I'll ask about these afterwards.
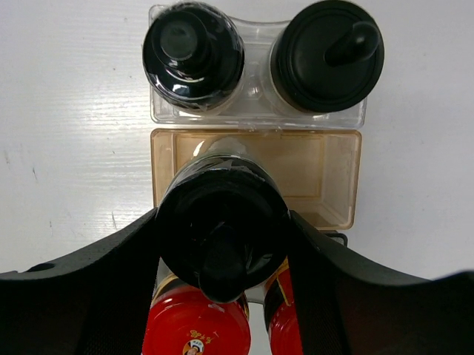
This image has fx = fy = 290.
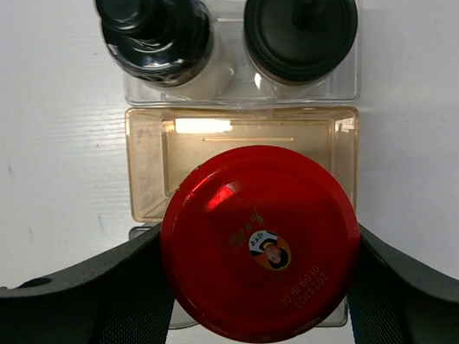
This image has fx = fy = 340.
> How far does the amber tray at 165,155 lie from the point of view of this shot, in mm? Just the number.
294
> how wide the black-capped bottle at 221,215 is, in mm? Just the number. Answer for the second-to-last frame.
59
